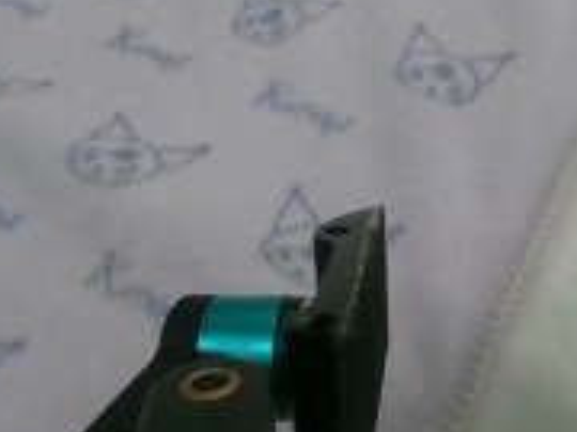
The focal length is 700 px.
Looking at pixel x=91, y=68 and pixel x=283, y=328, what sits nearer the lens is pixel x=283, y=328.
The estimated depth of pixel x=72, y=366 from the camera is 0.145 meters.
The camera sees the towel at x=81, y=65 at a depth of 0.205 meters.
In the depth comparison of pixel x=216, y=366 and pixel x=267, y=228, the closer one is pixel x=216, y=366.
The depth of pixel x=344, y=244 is 0.091 meters.
